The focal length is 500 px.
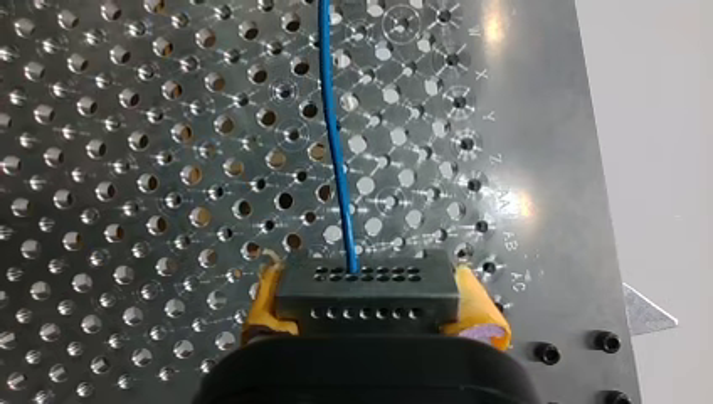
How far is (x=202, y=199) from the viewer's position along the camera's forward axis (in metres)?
0.24

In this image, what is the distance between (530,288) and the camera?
0.24 metres

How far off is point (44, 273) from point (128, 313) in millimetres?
43

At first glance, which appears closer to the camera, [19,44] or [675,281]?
[19,44]

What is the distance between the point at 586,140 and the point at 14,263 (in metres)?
0.28

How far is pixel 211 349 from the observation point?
24.1cm

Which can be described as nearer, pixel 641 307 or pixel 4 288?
pixel 4 288

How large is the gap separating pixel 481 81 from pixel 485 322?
0.15 m

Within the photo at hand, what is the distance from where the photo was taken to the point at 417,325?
11.9 cm

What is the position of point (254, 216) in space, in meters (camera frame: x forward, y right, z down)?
(0.239, -0.049, 0.000)

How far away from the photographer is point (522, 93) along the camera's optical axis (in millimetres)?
240

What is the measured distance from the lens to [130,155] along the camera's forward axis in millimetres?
237

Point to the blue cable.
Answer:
(335,152)

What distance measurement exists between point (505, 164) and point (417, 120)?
4.7 centimetres

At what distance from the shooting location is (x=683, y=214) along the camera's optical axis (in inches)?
10.18

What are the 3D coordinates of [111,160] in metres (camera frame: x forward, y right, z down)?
(0.237, -0.115, -0.026)

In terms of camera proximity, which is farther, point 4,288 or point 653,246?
point 653,246

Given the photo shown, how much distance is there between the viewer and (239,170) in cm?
23.9
